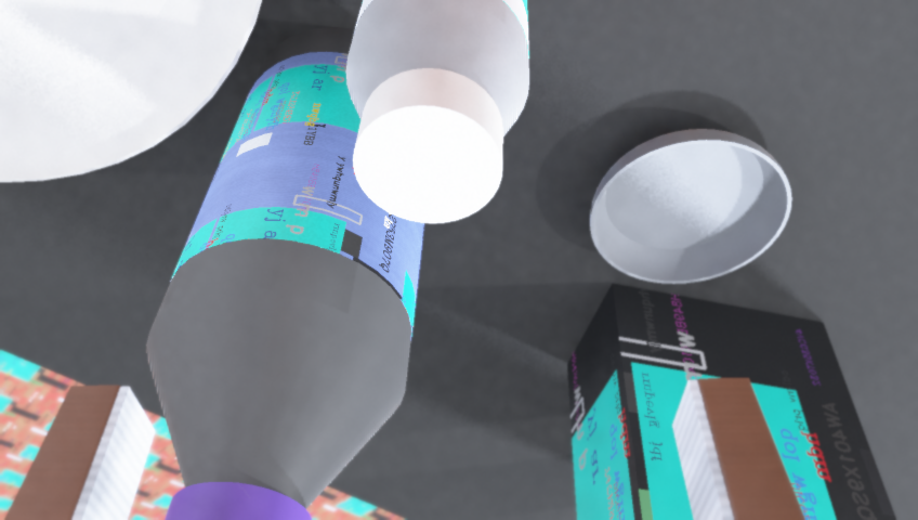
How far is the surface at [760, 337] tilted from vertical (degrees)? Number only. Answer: 0
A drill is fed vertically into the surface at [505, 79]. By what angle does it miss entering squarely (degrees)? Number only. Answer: 68
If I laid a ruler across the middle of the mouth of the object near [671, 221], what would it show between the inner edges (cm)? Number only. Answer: 6.7
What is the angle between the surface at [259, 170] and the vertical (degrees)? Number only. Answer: 0
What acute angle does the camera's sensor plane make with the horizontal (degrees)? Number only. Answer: 46
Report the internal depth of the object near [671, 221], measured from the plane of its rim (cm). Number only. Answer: 1.3
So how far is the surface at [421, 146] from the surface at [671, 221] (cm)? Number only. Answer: 16.7
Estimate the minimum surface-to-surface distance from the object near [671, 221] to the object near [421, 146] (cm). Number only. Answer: 6.7
